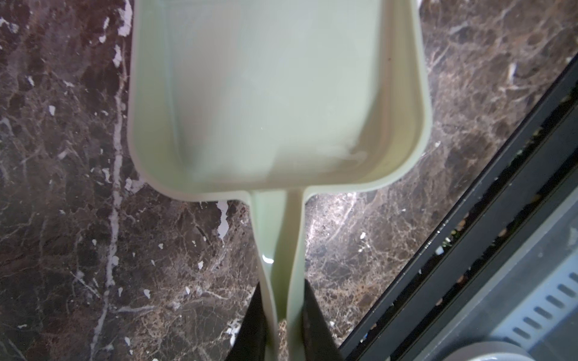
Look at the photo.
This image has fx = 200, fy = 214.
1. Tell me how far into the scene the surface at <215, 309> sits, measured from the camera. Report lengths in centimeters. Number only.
17.2
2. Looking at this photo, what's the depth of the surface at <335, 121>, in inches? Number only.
4.0
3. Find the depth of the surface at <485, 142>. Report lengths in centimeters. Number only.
13.5
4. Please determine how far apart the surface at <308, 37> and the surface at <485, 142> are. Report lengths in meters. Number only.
0.134
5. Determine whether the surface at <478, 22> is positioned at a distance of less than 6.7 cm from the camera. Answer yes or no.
No
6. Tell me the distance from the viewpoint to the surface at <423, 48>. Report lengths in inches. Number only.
4.9
